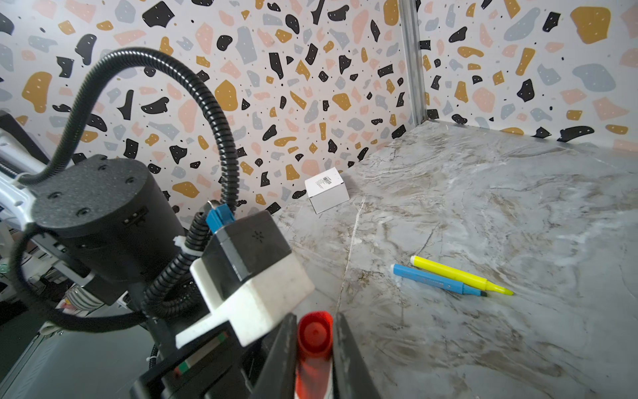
Q1. I'd like to know the width of the white box. (Unit: inches)
A1. Roughly 3.5 inches

Q2. Work out how far the light blue pen is from the camera's viewpoint. (Unit: inches)
A2. Roughly 12.6 inches

Q3. Calculate the distance from the white box near (326, 190) to the light blue pen near (430, 279). (Unit: inches)
A3. Roughly 11.1 inches

